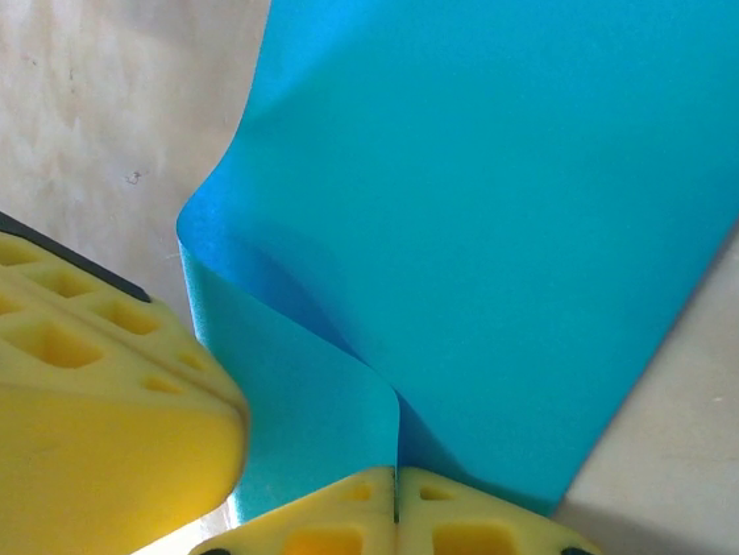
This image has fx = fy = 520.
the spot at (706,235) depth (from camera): 6.2 cm.
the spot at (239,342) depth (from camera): 11.8 cm.
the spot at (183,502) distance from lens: 7.6 cm.
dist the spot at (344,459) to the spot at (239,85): 8.7 cm.
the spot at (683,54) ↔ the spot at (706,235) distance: 2.3 cm.
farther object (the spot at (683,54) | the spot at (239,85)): The spot at (239,85).
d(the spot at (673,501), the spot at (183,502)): 6.9 cm.
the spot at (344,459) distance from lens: 9.9 cm.
